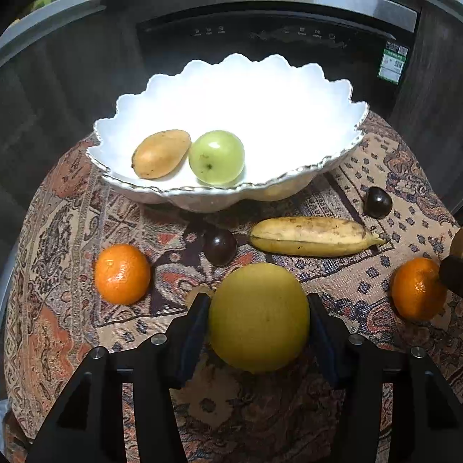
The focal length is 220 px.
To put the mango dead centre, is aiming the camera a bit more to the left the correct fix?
yes
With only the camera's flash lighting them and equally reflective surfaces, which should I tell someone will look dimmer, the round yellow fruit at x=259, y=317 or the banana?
the banana
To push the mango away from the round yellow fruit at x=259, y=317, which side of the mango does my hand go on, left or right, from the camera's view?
right
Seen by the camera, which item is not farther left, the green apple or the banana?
the banana
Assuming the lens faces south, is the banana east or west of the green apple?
west
